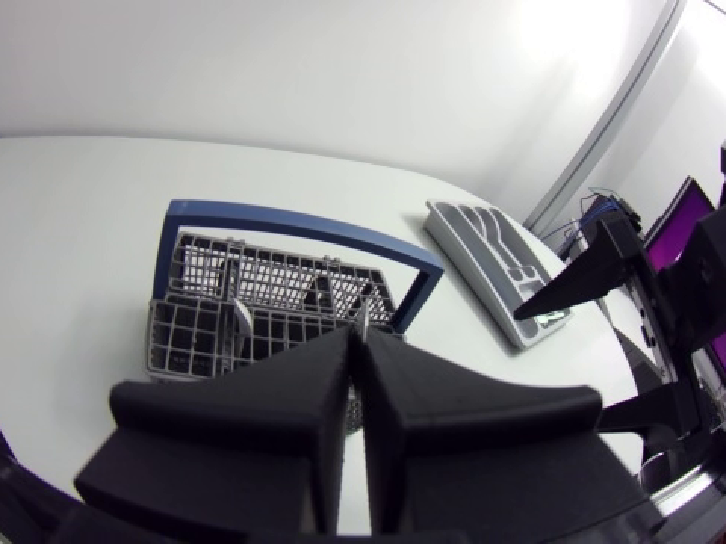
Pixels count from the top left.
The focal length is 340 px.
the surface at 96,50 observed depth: 0.368 m.
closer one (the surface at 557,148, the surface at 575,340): The surface at 575,340.
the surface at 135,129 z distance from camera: 0.531 m.
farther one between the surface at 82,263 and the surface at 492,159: The surface at 492,159.
